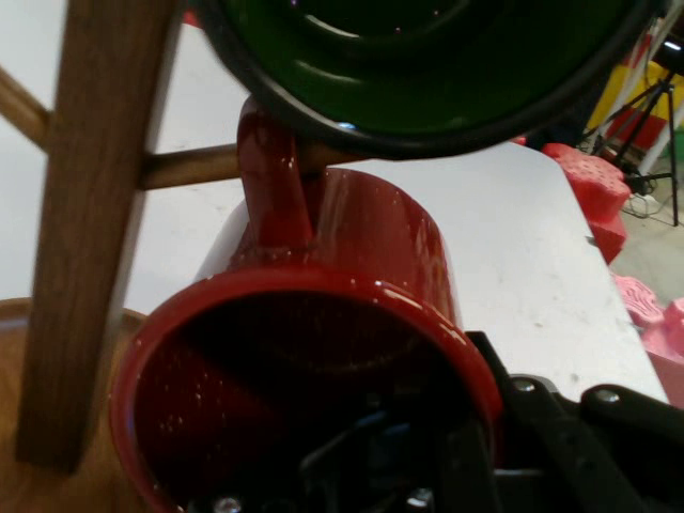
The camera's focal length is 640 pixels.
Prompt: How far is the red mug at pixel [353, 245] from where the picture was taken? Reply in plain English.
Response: Relative to the camera, the red mug at pixel [353, 245] sits at a depth of 14.0 centimeters.

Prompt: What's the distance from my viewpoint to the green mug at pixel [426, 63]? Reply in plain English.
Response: The distance between the lens and the green mug at pixel [426, 63] is 16.4 centimeters.

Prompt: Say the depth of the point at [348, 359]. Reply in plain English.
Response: The distance between the camera and the point at [348, 359] comes out to 20.6 centimeters.

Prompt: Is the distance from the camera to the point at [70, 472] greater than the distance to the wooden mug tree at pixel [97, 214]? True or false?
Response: True

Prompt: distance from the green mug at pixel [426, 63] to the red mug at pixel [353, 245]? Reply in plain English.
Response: The direct distance between the green mug at pixel [426, 63] and the red mug at pixel [353, 245] works out to 5.6 centimeters.

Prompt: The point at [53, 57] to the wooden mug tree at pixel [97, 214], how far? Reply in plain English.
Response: The estimated distance from the wooden mug tree at pixel [97, 214] to the point at [53, 57] is 44.5 centimeters.

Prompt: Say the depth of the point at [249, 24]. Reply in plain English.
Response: In this image, the depth of the point at [249, 24] is roughly 12.4 centimeters.

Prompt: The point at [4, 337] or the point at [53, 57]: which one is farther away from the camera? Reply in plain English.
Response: Seen from the camera, of the point at [4, 337] and the point at [53, 57] the further one is the point at [53, 57].

